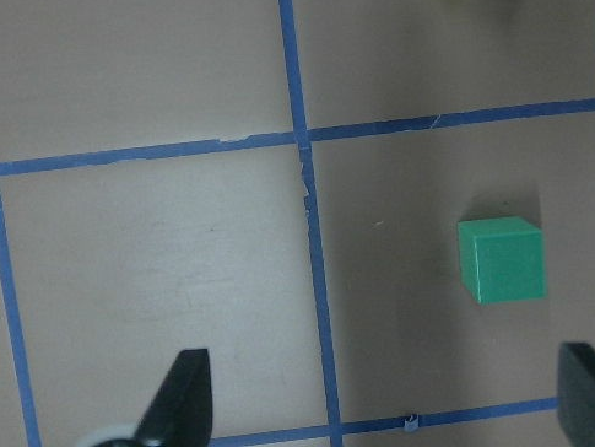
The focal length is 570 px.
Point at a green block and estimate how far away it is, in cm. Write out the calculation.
Pixel: (502, 257)
Opposite edges: (498, 219), (505, 301)
Size in the image = √((505 - 498)² + (301 - 219)²) = 82 px
Actual size ≈ 6.0 cm
Distance = focal length × actual size / size in the image = 570 × 6.0 / 82 = 41.7 cm
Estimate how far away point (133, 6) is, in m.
0.42
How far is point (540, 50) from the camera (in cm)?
43.4
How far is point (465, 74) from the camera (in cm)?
43.4
